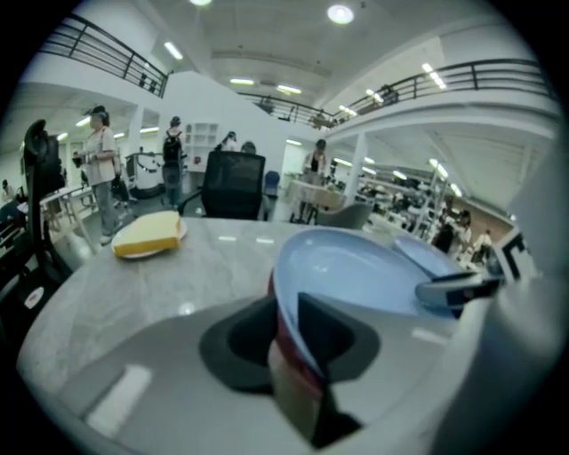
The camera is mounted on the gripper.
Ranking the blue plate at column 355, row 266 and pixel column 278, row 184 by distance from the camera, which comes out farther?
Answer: pixel column 278, row 184
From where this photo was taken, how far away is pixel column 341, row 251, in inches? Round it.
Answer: 7 in
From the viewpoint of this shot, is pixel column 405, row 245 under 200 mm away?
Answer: no
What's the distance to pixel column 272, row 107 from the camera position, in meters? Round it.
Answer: 4.13 m
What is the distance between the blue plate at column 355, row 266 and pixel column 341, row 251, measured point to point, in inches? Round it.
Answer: 1 in
